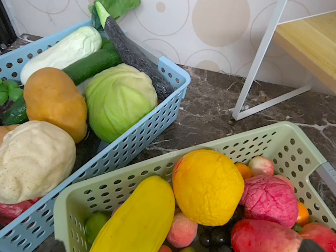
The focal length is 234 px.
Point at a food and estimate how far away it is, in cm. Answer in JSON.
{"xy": [206, 187], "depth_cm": 21.7}
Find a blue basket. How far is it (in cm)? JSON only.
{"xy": [172, 81], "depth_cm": 35.7}
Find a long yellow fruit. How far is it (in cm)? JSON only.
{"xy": [126, 244], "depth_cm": 19.5}
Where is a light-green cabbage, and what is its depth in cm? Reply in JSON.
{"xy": [118, 101], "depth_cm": 27.4}
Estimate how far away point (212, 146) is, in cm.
27.4
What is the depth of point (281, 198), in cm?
25.7
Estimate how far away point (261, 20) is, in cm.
42.5
